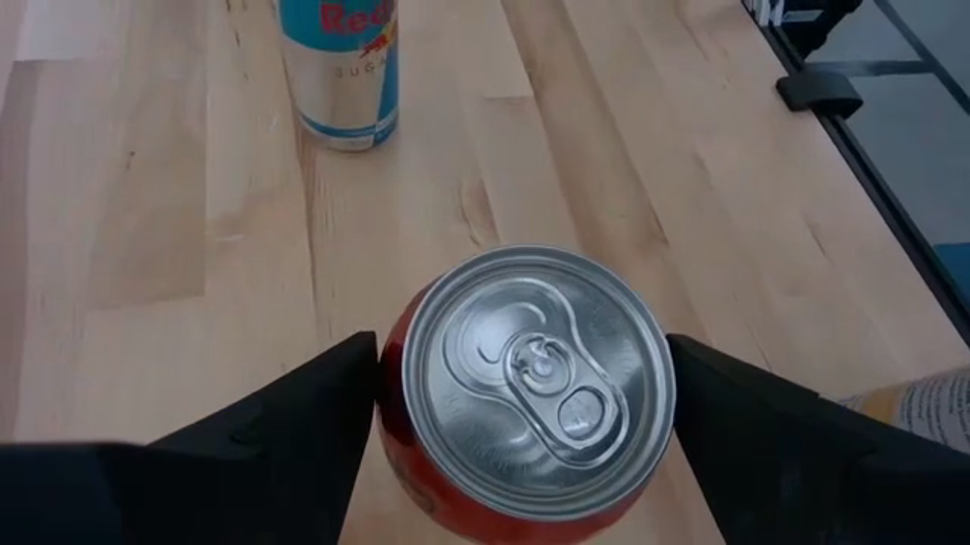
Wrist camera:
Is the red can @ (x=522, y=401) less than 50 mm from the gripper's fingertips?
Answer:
Yes.
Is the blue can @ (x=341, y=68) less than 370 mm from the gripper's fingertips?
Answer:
Yes.
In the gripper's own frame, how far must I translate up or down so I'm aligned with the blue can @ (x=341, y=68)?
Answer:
Up: 68 mm.
